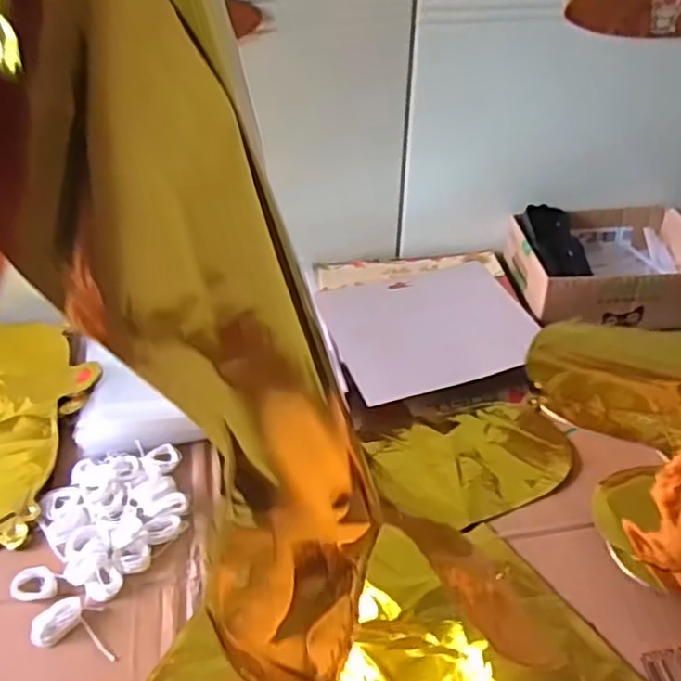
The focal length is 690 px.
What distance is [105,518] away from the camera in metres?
0.526

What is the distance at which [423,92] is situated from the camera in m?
0.664

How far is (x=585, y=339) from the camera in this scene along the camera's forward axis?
597 mm

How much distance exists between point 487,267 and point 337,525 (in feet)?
1.739

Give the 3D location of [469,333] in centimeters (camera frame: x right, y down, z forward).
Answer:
(12.9, -0.5, 68.6)

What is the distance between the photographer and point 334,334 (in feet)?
2.174

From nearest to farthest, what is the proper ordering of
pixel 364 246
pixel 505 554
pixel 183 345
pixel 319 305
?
pixel 183 345, pixel 505 554, pixel 319 305, pixel 364 246

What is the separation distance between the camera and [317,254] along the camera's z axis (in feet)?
2.537

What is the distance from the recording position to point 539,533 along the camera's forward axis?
0.521 m

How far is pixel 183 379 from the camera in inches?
7.79

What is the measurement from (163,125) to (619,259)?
26.59 inches

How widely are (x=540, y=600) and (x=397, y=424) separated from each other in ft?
0.631

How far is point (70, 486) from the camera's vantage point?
0.558 metres

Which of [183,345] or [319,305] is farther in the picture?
[319,305]

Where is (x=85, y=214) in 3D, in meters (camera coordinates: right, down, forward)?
(-0.065, -0.031, 0.179)

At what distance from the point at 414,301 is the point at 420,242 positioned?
0.084 metres

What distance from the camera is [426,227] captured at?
75.3 cm

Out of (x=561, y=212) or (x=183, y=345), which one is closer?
(x=183, y=345)

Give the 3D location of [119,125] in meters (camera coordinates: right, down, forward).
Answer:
(-0.055, -0.053, 0.178)

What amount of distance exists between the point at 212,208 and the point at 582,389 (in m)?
0.501

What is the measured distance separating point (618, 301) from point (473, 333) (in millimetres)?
147

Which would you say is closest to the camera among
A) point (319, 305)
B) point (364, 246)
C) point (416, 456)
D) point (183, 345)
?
point (183, 345)
